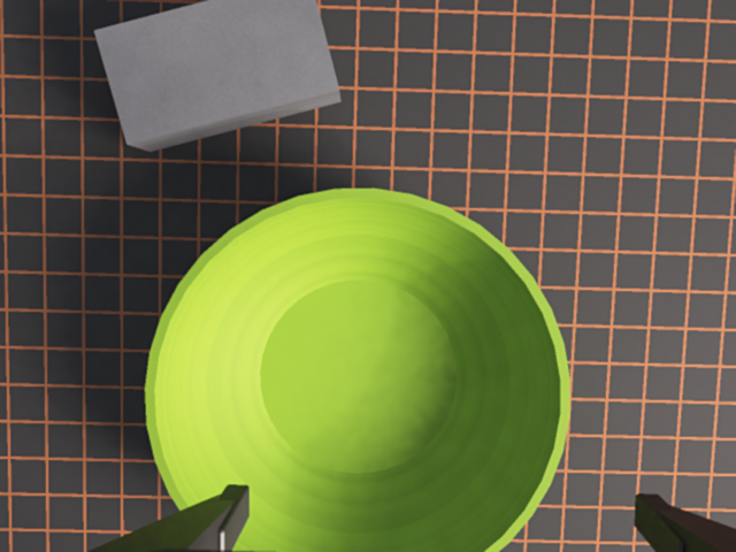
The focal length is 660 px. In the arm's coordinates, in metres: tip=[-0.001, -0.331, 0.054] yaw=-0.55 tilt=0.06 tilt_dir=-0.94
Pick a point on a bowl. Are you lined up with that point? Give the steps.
Bowl: pixel (361, 378)
Spot straight below the gripper: (404, 382)
Gap right in the picture ≈ -0.015 m
Gap up in the picture ≈ 0.001 m
Picture right, in the arm's axes = (cos(yaw), sin(yaw)) = (cos(-0.55), sin(-0.55)) = (0.853, -0.523)
Picture up, in the arm's axes = (-sin(yaw), cos(yaw)) = (0.523, 0.853)
Move = gap right · picture right + gap up · picture up = -0.015 · (0.853, -0.523) + 0.001 · (0.523, 0.853) = (-0.012, 0.009) m
Target = tip + move = (-0.001, -0.331) + (-0.012, 0.009) = (-0.013, -0.322) m
Distance to move = √((-0.012)² + 0.009²) = 0.015 m
Lined up (within 0.02 m)? 0.015 < 0.02, so yes
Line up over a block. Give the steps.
Block: pixel (216, 68)
Spot straight below the gripper: (404, 382)
Gap right in the picture ≈ -0.061 m
Gap up in the picture ≈ 0.106 m
Picture right, in the arm's axes = (cos(yaw), sin(yaw)) = (cos(-0.55), sin(-0.55)) = (0.853, -0.523)
Picture up, in the arm's axes = (-sin(yaw), cos(yaw)) = (0.523, 0.853)
Move = gap right · picture right + gap up · picture up = -0.061 · (0.853, -0.523) + 0.106 · (0.523, 0.853) = (0.003, 0.122) m
Target = tip + move = (-0.001, -0.331) + (0.003, 0.122) = (0.002, -0.209) m
Distance to move = √(0.003² + 0.122²) = 0.122 m
Already lined up (within 0.02 m)? 0.122 ≥ 0.02, so no
